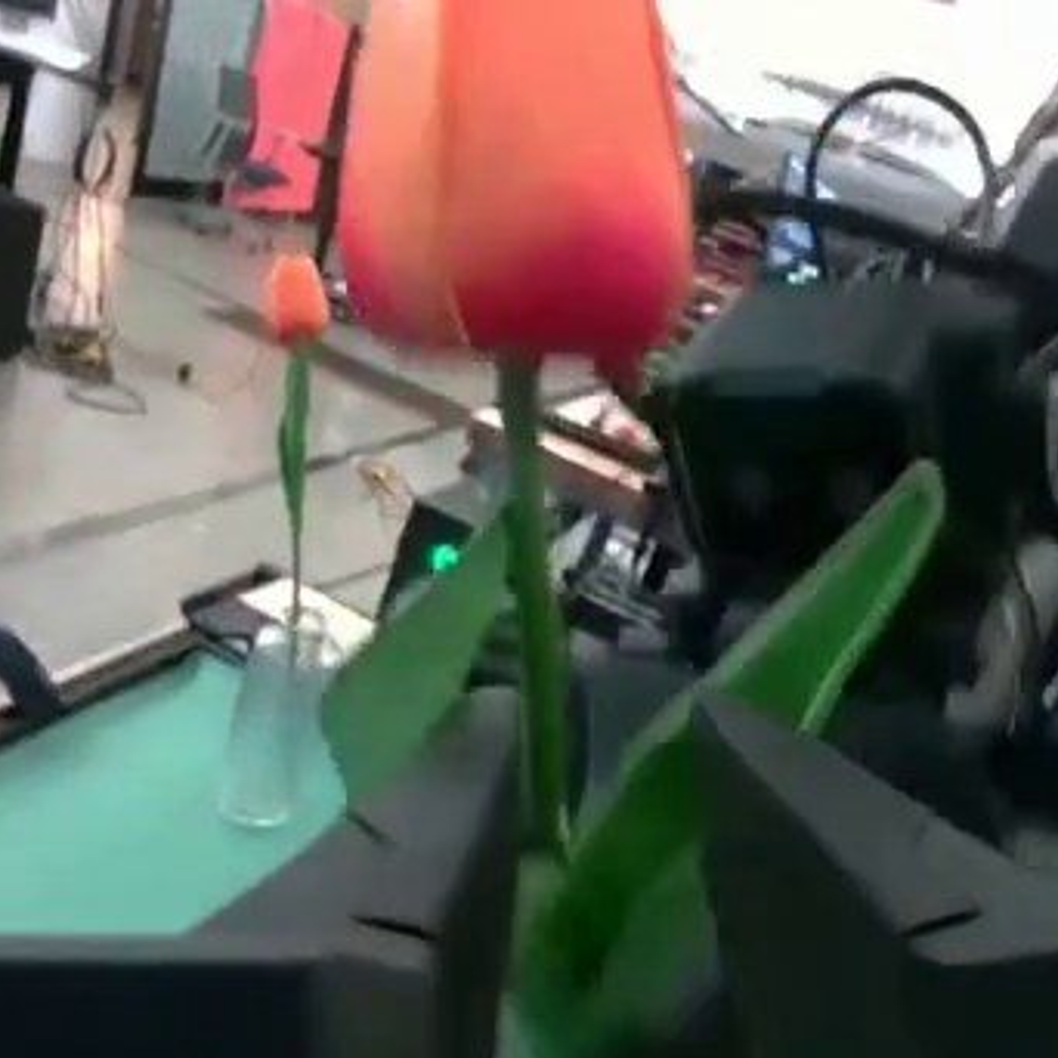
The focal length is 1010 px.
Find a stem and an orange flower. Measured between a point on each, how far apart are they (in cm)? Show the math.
Stem: at (542, 648), depth ≈ 10.6 cm
Orange flower: at (515, 199), depth ≈ 8.9 cm
Offset across the image ≈ 4.1 cm
Depth offset = 10.6 - 8.9 = 1.7 cm
Distance = sqrt(offset across the image^2 + depth offset^2) = sqrt(4.1^2 + 1.7^2) = 4.4 cm
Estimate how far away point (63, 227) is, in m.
4.37
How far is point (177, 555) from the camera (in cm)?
276.2
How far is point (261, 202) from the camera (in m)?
6.79
